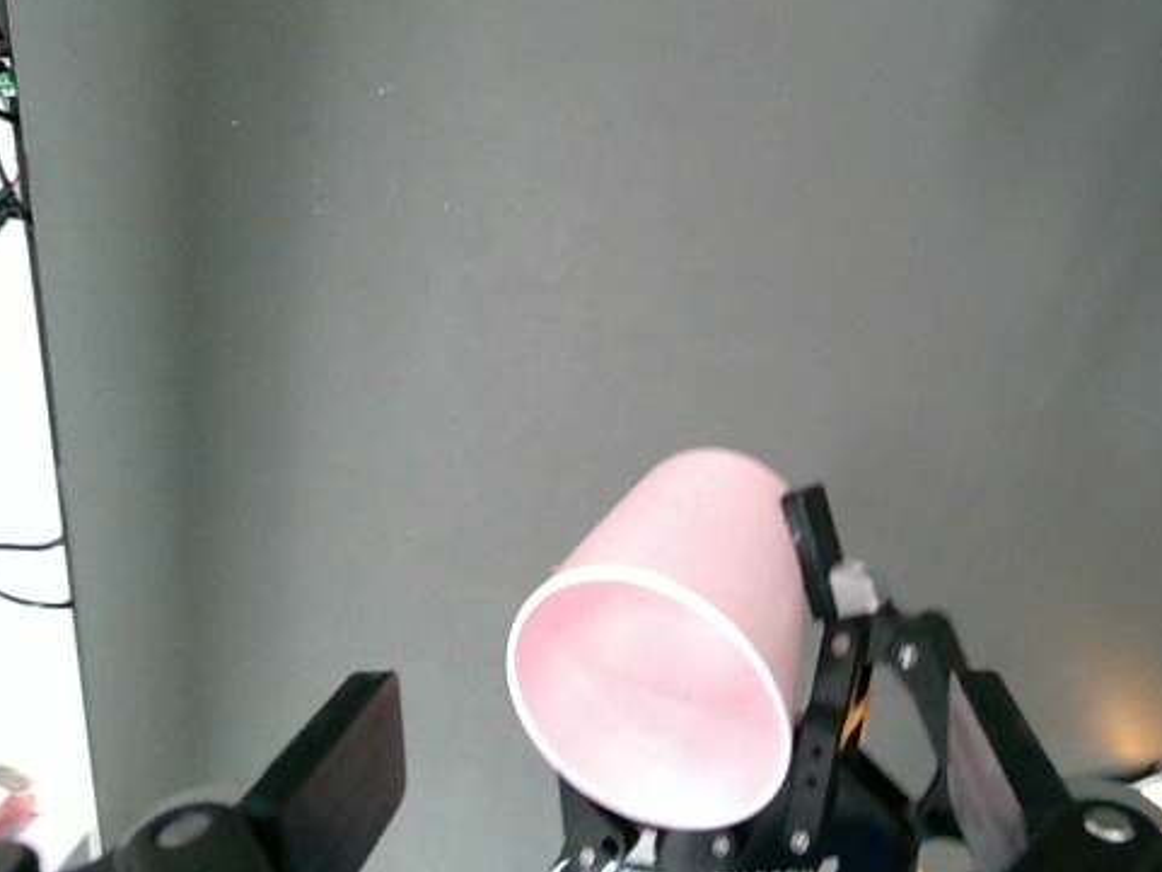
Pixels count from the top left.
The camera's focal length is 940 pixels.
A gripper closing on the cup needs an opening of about 2.8 inches.
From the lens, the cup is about 10.6 inches away.
